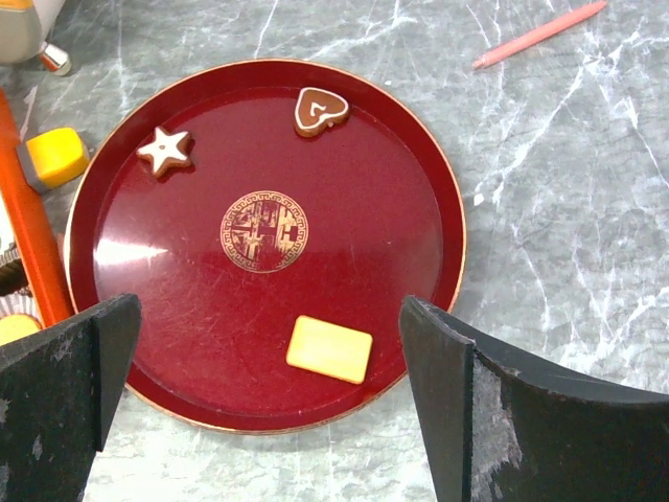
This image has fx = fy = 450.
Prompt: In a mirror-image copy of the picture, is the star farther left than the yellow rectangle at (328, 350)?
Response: No

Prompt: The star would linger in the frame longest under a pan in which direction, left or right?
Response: Left

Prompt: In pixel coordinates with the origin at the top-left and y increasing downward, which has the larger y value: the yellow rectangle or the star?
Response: The yellow rectangle

